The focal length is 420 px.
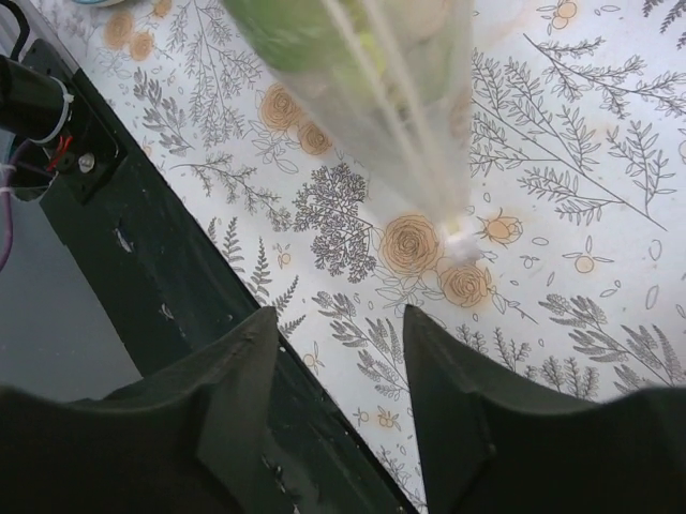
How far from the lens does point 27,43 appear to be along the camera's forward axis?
1.492 ft

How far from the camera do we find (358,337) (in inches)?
10.82

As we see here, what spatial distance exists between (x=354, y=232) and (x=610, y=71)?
0.17 m

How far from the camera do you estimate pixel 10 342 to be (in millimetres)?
418

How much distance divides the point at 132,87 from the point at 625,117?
15.32 inches

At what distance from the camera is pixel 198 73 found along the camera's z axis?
1.155 ft

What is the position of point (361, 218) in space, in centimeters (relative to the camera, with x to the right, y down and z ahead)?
(1.2, -2.9, 28.2)

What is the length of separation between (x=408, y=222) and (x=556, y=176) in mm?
89

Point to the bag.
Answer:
(375, 96)

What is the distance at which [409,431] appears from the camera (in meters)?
0.26

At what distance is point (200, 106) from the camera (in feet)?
1.14

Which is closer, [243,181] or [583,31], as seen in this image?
[583,31]

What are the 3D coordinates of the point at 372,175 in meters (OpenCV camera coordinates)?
(0.019, -0.058, 0.282)

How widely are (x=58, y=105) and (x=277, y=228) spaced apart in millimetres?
261

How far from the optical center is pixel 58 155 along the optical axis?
40.4cm

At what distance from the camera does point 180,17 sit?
1.204 ft

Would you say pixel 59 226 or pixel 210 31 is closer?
pixel 210 31

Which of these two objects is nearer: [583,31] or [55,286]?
[583,31]
